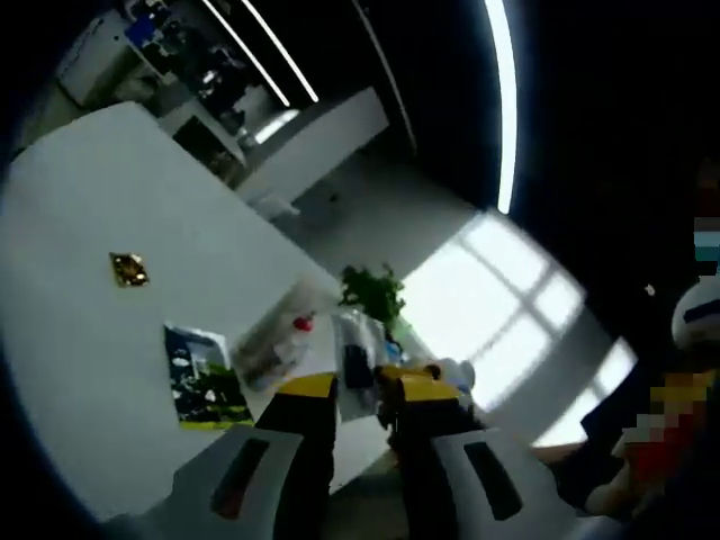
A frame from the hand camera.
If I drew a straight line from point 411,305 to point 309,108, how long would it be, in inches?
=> 113.1 in
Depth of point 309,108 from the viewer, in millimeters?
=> 2657 mm
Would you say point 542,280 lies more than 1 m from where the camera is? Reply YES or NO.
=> YES
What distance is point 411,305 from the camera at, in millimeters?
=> 2616 mm
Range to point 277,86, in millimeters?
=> 3791 mm
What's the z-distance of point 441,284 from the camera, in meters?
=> 2.588 m
